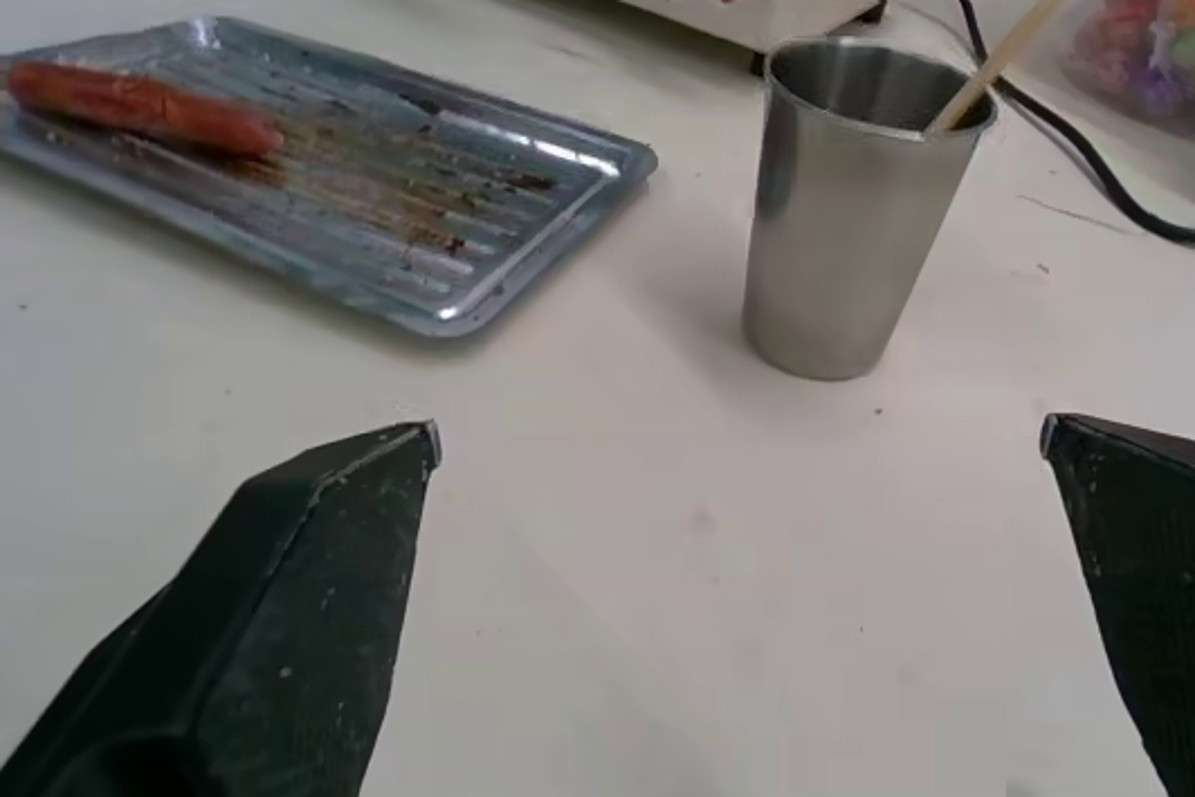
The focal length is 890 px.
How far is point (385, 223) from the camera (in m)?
0.31
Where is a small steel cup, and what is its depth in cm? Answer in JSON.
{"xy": [847, 205], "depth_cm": 23.6}
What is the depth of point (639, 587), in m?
0.21
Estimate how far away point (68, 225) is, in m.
0.29
